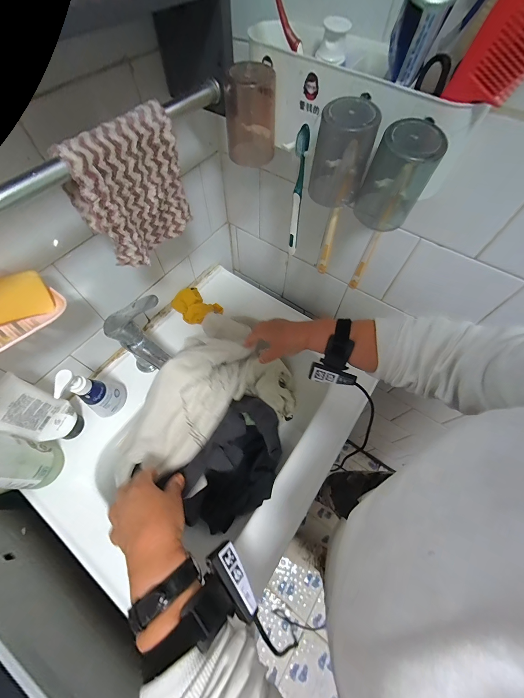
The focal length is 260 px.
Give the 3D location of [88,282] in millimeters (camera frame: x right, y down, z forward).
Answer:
(-286, -109, 434)

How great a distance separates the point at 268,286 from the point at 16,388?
0.586 m

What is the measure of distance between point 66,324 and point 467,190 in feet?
1.966

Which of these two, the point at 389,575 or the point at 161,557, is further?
the point at 161,557

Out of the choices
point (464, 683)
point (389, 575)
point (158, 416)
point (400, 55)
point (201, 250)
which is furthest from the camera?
point (201, 250)

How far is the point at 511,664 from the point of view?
0.423 feet

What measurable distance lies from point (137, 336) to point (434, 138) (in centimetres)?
47.3

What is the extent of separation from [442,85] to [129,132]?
0.307 m

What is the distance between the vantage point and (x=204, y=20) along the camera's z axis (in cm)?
28.9

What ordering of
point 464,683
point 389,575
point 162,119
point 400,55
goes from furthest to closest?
point 162,119, point 400,55, point 389,575, point 464,683

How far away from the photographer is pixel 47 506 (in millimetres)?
451

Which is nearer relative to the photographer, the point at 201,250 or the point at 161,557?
the point at 161,557

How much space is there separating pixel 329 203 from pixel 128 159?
0.228 m

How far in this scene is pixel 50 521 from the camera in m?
0.437

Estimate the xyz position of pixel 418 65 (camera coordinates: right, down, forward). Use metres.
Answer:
(0.136, -0.245, 0.229)

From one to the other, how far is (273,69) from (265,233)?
322 millimetres

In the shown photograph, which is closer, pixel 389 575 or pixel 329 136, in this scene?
pixel 389 575

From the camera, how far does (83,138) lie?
0.250 meters

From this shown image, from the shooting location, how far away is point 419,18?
0.207 meters

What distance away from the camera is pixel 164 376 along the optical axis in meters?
0.445

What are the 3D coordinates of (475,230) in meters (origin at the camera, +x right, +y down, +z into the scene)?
(0.288, -0.160, 0.357)

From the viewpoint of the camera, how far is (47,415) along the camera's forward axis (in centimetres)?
44.4

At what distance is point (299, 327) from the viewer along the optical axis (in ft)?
1.385
